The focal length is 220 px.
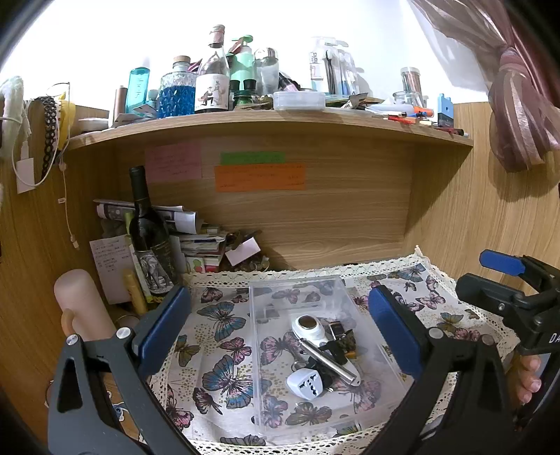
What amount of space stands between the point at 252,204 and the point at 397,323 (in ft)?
1.482

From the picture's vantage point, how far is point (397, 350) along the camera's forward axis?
68mm

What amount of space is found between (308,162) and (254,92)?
218 mm

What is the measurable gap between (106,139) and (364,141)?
0.534 metres

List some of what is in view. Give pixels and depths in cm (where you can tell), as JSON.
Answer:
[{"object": "clear plastic box", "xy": [307, 353]}, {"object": "white plug adapter", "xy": [305, 384], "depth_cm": 20.6}, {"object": "metal cylinder", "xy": [329, 360], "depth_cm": 24.8}]

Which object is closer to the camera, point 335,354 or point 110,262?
point 335,354

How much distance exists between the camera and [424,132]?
267mm

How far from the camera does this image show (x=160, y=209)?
0.344 metres

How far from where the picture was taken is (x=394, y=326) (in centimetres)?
7.5

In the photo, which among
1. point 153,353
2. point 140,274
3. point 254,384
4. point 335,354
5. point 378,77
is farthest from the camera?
point 378,77

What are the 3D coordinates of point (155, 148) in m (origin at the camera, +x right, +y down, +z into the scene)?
(-0.293, -0.185, 0.422)

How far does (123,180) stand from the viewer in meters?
0.430

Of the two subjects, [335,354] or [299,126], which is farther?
[299,126]

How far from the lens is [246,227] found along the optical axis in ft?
1.697

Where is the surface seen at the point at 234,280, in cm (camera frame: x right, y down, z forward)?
(-9.4, 11.2, 43.0)

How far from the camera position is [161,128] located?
0.747 feet

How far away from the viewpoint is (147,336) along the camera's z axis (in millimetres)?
62

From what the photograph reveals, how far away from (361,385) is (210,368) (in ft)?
0.725
